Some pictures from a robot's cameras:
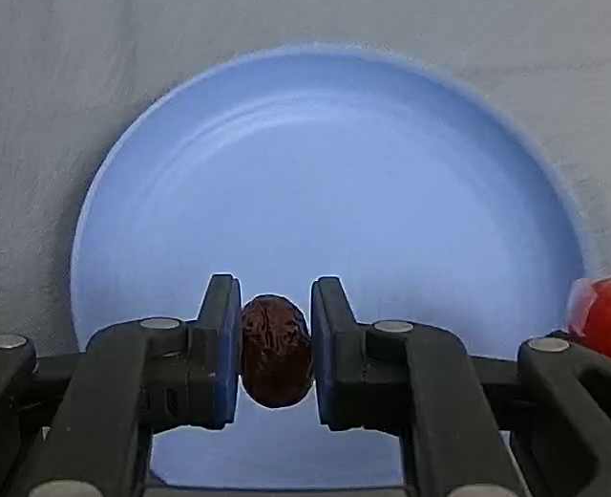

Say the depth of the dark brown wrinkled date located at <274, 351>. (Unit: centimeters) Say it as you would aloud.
thirteen centimetres
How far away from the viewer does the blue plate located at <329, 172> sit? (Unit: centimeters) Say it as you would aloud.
twenty-nine centimetres
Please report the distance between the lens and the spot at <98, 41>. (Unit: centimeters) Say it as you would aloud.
thirty-one centimetres
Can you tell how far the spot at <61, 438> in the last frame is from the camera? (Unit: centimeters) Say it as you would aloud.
seven centimetres
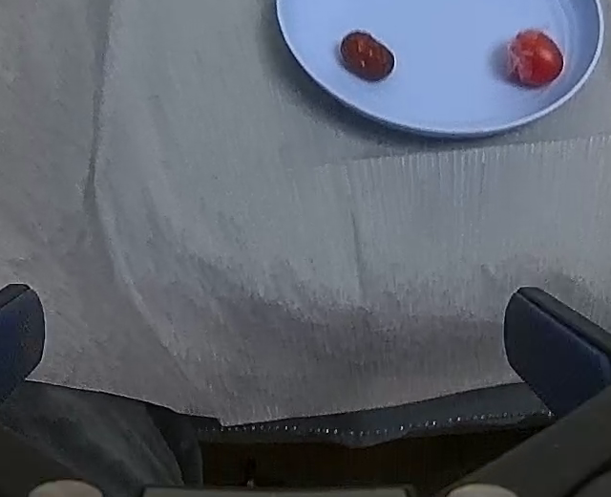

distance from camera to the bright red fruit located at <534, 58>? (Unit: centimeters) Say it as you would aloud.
thirty-eight centimetres
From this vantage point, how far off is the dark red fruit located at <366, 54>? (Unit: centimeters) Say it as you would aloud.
thirty-nine centimetres
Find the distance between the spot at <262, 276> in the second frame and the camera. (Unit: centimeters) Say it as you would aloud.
thirty-six centimetres
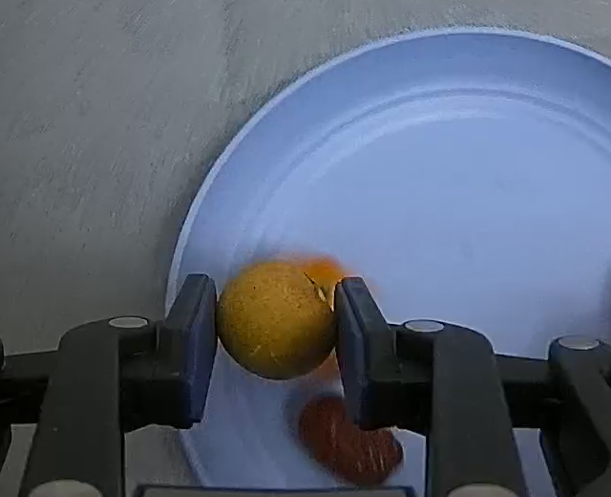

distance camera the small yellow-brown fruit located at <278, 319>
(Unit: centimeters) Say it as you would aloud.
fourteen centimetres
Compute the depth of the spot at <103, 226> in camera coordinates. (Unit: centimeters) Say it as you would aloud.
twenty-five centimetres
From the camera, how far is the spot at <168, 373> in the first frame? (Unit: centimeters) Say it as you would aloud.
ten centimetres
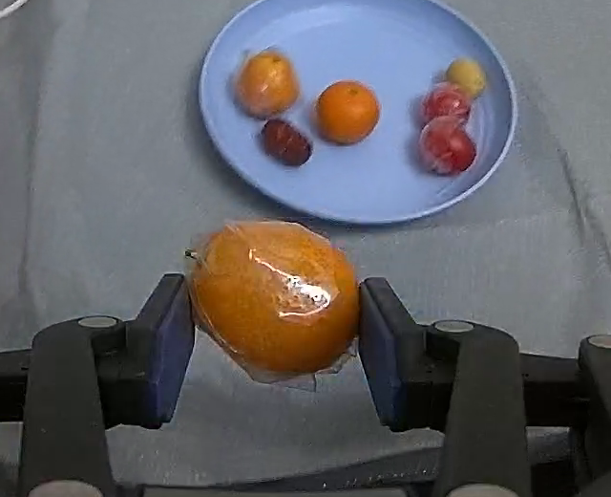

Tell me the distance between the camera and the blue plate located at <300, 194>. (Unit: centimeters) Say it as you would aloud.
forty-two centimetres
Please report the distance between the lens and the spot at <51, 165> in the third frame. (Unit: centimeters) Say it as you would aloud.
twenty-five centimetres
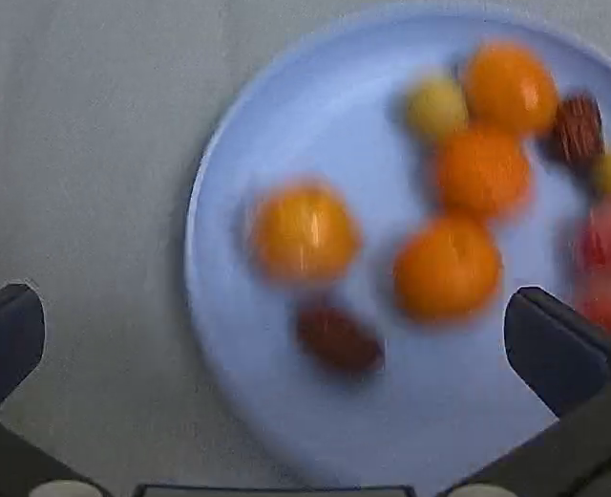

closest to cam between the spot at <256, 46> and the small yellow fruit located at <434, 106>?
the small yellow fruit located at <434, 106>
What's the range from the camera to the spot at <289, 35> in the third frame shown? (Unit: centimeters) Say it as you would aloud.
twenty-seven centimetres
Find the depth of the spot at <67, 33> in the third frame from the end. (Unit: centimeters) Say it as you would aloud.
twenty-seven centimetres
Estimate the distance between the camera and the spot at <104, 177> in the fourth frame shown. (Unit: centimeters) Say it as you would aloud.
forty-two centimetres
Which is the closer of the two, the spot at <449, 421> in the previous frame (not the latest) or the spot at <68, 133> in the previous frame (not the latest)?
the spot at <449, 421> in the previous frame (not the latest)
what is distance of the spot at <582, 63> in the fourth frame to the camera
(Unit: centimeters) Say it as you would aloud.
forty-eight centimetres
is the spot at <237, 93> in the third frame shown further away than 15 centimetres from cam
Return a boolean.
true
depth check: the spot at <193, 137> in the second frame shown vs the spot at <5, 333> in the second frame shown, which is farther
the spot at <193, 137> in the second frame shown
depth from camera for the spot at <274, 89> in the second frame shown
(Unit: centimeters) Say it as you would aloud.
forty-one centimetres
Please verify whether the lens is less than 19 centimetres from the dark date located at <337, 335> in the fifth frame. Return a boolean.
false
